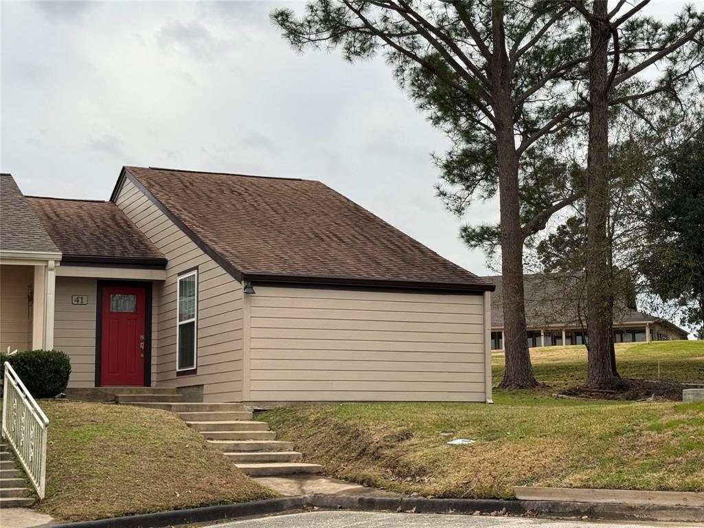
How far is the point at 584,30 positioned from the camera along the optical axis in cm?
2578

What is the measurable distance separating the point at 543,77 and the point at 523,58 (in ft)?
2.70

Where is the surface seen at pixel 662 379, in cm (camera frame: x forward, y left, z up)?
(2598, -848, -317)

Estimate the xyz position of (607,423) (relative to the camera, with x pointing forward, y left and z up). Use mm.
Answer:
(11625, -3122, -1946)

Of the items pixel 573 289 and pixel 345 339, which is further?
pixel 573 289

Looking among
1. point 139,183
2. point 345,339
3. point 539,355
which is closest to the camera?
point 345,339

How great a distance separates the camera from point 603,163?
22.4 meters

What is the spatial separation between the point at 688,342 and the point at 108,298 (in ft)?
102

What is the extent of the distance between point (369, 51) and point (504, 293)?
7.12 meters

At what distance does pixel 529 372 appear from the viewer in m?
24.2

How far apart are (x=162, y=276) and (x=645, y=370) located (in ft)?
52.8

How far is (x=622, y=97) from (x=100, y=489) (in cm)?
2009

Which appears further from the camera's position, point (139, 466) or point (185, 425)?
point (185, 425)

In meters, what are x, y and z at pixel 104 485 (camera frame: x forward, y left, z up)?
(10.57, 2.75, -2.46)

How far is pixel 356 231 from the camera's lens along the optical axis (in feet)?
65.7

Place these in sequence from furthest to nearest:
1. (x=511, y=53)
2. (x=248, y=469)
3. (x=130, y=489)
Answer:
1. (x=511, y=53)
2. (x=248, y=469)
3. (x=130, y=489)

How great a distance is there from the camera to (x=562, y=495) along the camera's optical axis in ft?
31.9

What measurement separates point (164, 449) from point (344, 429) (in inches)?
112

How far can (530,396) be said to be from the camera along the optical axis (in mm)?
22156

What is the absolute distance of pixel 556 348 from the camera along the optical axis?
43156 millimetres

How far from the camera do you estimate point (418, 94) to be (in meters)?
26.9

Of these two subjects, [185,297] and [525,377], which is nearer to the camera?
[185,297]

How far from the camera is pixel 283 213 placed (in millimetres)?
20234
